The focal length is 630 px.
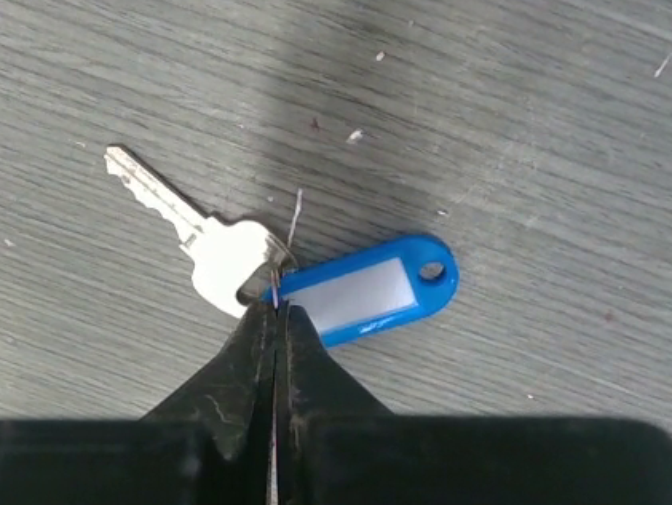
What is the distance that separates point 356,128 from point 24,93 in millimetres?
75

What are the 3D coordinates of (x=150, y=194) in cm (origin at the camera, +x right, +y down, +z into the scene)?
(-4.3, -1.4, 14.4)

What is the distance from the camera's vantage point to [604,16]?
125 millimetres

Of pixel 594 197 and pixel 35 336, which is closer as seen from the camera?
pixel 594 197

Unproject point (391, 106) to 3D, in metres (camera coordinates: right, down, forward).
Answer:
(0.012, -0.031, 0.134)

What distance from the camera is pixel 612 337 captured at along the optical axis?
0.509ft

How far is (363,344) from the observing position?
0.521 feet

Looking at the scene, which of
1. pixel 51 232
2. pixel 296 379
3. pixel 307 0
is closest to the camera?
pixel 296 379

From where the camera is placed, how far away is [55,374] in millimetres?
168

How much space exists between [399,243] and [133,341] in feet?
0.244

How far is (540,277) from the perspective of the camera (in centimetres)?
14.9

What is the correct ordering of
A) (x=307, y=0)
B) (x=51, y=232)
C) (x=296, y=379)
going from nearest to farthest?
(x=296, y=379), (x=307, y=0), (x=51, y=232)

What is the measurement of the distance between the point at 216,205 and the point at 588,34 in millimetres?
86

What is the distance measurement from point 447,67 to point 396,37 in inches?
0.48

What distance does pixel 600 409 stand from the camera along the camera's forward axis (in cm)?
16.4

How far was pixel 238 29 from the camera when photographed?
0.421 ft

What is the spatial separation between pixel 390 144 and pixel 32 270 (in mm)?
95

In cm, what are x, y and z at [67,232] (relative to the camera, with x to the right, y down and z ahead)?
(-6.6, -0.5, 15.0)

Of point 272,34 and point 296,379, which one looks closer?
point 296,379

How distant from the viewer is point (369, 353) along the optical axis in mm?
160

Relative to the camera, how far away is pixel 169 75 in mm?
133

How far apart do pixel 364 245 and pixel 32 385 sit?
0.102m

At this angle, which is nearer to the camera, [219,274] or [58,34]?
[58,34]
